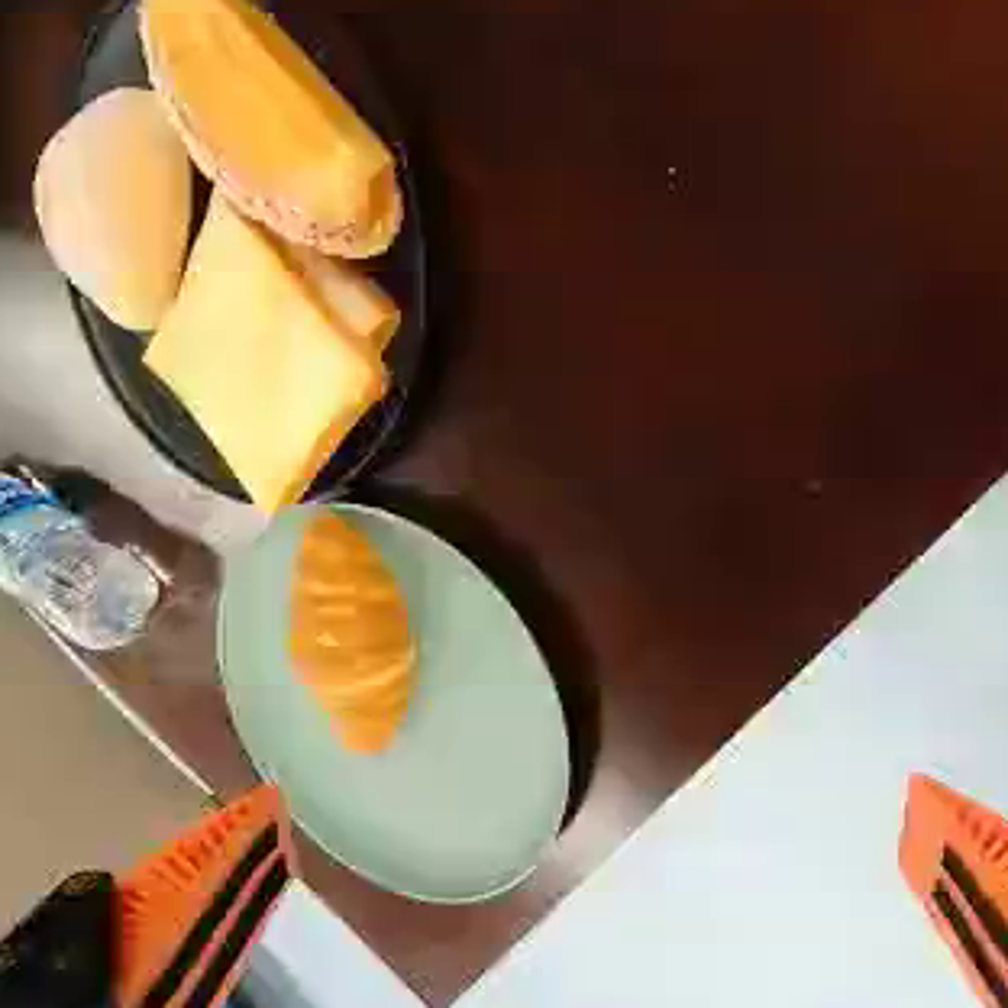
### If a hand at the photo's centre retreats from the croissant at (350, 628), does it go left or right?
right

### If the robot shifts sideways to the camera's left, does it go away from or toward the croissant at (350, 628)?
toward

